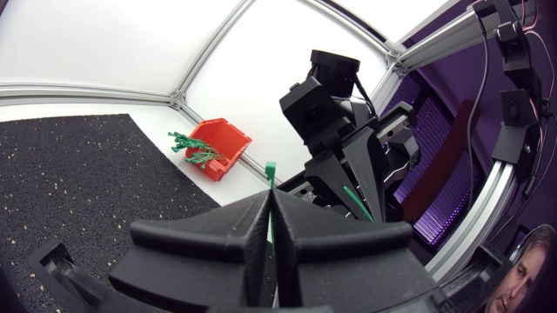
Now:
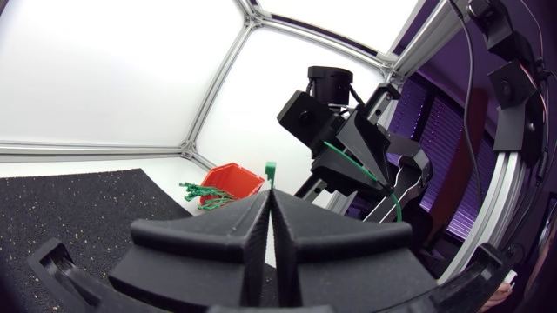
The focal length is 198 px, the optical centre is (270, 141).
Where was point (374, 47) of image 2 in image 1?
[384, 34]
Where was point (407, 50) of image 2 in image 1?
[417, 46]
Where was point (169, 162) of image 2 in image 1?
[156, 110]
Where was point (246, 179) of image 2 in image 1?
[234, 136]
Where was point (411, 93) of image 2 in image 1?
[405, 87]
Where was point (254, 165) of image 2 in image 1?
[243, 124]
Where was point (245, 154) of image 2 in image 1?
[235, 112]
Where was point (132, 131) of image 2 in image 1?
[124, 75]
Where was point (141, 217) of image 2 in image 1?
[125, 166]
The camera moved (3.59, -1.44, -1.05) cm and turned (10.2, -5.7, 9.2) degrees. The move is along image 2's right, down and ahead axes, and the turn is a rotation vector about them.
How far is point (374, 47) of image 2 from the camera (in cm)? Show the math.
In image 1: (384, 34)
Lens distortion: too large to triangulate
Depth by eye: about 65.5 cm
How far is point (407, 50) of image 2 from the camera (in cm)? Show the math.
In image 1: (417, 46)
Lens distortion: too large to triangulate
Depth by eye: about 49.4 cm
